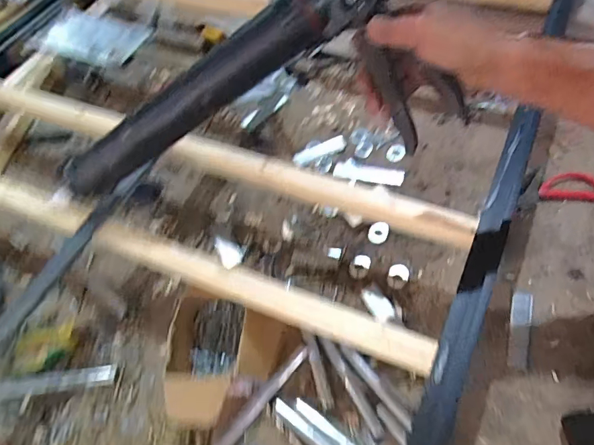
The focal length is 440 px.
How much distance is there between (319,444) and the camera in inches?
20.39

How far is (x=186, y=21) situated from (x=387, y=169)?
60.8cm

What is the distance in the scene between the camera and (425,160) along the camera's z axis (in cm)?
73.3

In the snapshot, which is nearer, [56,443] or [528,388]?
[528,388]

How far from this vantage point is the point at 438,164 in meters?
0.724

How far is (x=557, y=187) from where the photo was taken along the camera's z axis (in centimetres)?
64.1

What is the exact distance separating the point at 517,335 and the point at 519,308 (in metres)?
0.039

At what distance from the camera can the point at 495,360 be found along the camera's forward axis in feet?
1.750

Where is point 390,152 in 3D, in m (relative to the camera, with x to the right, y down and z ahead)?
(0.165, -0.121, 0.744)

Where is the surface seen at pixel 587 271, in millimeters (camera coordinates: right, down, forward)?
(409, 69, 567)

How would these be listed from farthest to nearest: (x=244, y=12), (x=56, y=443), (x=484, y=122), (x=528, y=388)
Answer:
1. (x=244, y=12)
2. (x=484, y=122)
3. (x=56, y=443)
4. (x=528, y=388)

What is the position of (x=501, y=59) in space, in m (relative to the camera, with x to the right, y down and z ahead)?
(0.174, -0.139, 0.353)

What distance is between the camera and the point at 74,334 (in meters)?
0.676

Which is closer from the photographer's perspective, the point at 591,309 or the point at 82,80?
the point at 591,309

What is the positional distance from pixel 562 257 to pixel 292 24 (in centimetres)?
48.4

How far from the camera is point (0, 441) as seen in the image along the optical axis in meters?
0.619

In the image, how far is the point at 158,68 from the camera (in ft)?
3.075

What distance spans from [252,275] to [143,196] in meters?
0.346

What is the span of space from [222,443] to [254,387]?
2.77 inches

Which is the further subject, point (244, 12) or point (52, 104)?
point (244, 12)

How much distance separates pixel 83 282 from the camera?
734mm

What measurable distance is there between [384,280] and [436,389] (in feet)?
0.733

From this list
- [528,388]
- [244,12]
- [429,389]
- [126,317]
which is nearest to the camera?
[429,389]
